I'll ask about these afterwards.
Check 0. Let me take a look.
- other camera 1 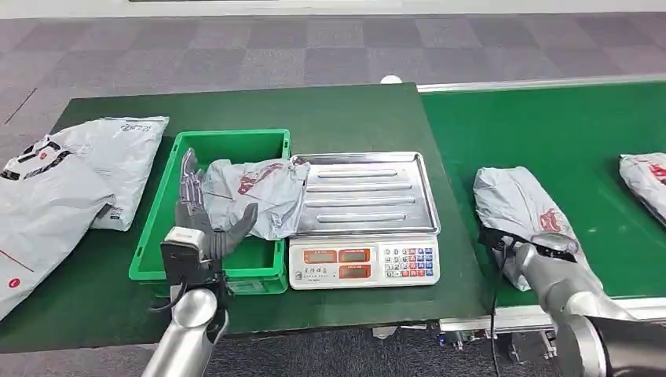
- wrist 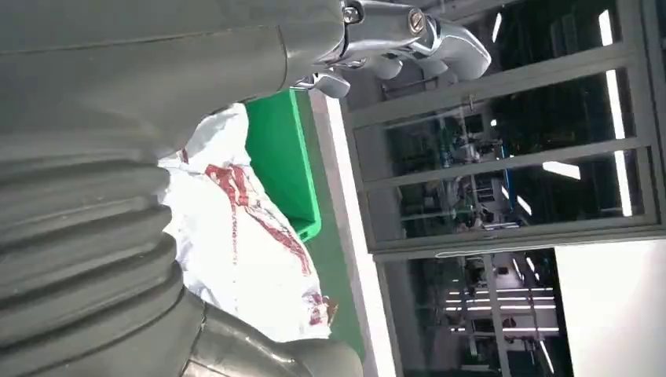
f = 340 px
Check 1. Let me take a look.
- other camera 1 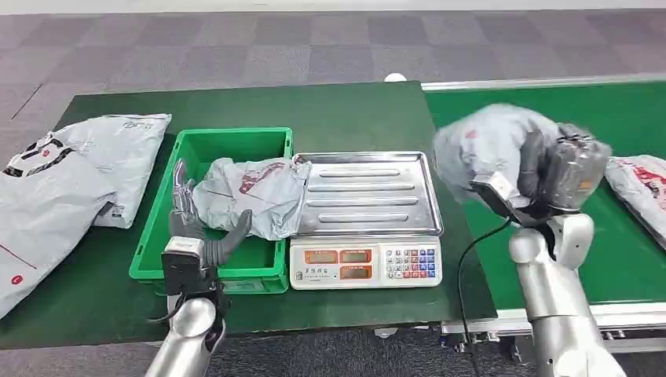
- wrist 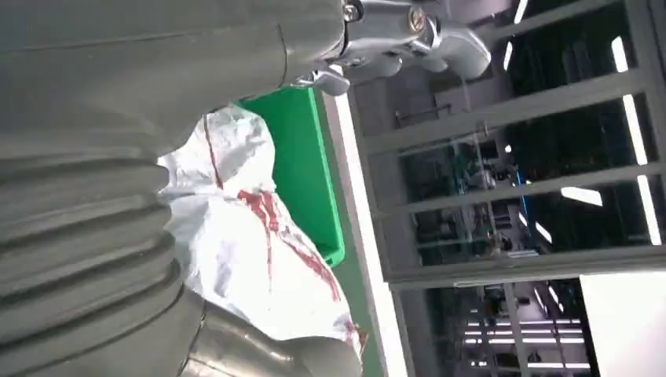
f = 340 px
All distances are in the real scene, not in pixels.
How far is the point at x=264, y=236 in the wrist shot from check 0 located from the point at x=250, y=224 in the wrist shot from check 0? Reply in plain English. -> About 0.6 in.
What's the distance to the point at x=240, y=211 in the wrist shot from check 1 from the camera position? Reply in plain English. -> It's 9.2 in away.
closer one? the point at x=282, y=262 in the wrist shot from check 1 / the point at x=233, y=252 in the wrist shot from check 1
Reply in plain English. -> The point at x=233, y=252 in the wrist shot from check 1 is closer.
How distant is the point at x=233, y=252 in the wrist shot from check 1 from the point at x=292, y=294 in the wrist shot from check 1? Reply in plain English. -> ~2.2 in
